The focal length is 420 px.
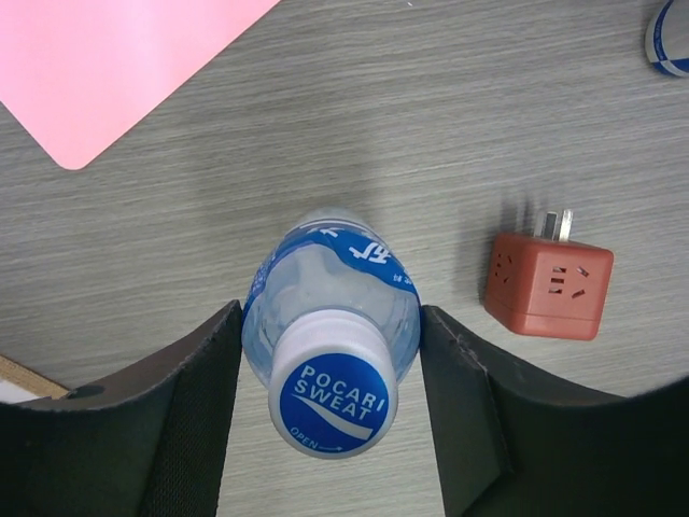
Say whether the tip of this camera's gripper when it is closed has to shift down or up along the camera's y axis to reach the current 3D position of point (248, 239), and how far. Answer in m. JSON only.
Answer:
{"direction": "up", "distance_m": 0.033}

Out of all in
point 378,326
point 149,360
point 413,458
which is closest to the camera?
point 149,360

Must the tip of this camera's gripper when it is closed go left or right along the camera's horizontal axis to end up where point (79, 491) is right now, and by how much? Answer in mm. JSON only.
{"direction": "left", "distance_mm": 33}

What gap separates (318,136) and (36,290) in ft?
0.74

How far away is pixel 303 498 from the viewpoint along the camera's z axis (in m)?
0.33

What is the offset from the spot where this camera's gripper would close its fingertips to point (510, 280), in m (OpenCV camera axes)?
(0.106, -0.006, 0.112)

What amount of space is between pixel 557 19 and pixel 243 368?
12.62 inches

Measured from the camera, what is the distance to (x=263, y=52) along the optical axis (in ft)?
0.89

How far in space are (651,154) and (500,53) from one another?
12.9 cm

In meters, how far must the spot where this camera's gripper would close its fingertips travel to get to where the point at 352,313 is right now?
0.04

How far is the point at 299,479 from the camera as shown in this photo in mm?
328

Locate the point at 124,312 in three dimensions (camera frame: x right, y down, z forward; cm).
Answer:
(-15.7, 3.7, 29.9)

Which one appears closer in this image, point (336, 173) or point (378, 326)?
point (378, 326)

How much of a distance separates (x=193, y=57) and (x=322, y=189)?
11.7 cm

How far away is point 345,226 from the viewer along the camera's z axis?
15.4 centimetres

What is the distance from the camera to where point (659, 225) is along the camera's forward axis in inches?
11.84

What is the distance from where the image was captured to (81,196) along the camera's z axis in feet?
0.93

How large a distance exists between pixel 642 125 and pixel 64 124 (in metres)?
0.39

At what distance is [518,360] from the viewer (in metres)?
0.09

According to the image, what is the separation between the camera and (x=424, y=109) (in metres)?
0.28

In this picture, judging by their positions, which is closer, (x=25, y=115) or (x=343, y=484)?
(x=25, y=115)

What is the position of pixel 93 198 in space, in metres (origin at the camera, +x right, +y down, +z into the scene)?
(-0.171, -0.042, 0.284)

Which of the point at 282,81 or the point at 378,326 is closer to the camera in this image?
the point at 378,326

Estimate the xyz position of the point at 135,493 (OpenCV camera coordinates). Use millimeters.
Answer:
(-35, 38, 69)

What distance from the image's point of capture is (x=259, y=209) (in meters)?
0.29

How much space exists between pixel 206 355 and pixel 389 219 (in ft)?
0.68

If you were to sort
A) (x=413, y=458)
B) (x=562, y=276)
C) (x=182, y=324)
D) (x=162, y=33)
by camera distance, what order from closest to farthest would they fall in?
(x=562, y=276) → (x=162, y=33) → (x=182, y=324) → (x=413, y=458)
